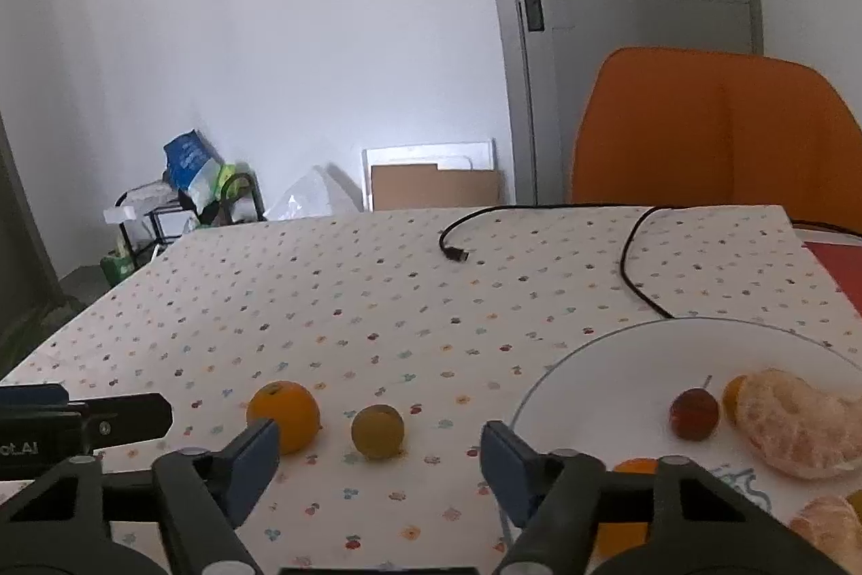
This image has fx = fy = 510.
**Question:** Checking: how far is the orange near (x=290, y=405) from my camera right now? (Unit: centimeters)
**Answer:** 25.4 centimeters

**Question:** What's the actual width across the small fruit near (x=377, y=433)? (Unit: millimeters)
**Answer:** 26 millimeters

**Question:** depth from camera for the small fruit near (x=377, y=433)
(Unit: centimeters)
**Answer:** 24.3 centimeters

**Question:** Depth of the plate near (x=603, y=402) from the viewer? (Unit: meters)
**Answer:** 0.223 meters

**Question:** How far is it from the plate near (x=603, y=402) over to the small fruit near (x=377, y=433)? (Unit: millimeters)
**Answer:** 111 millimeters

